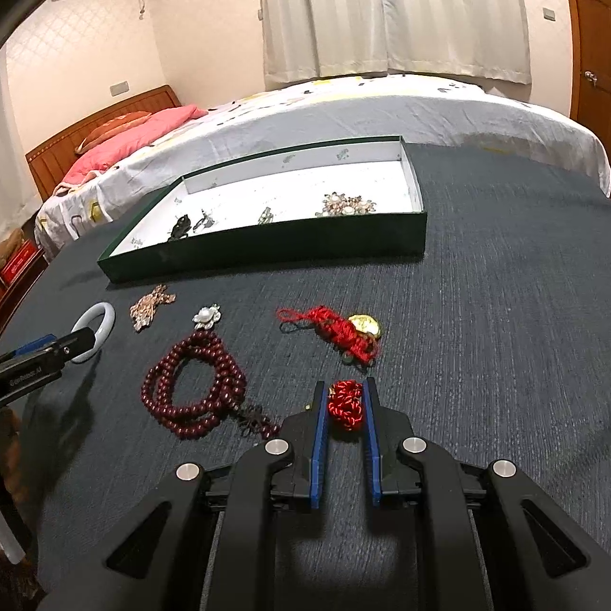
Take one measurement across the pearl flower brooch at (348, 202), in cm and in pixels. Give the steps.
Actual size ≈ 4.7 cm
Opposite edges: (322, 204), (374, 202)
Size in pixels = √((374 − 322)² + (204 − 202)²) = 52 px
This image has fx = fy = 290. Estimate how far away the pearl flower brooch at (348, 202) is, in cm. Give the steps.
Distance = focal length × actual size ÷ size in pixels = 290 × 4.7 ÷ 52 = 26.2 cm
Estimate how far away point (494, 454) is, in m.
0.108
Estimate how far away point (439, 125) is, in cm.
41.2
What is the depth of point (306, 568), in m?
0.086
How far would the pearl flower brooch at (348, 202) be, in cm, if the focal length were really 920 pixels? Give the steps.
Distance = focal length × actual size ÷ size in pixels = 920 × 4.7 ÷ 52 = 83.2 cm
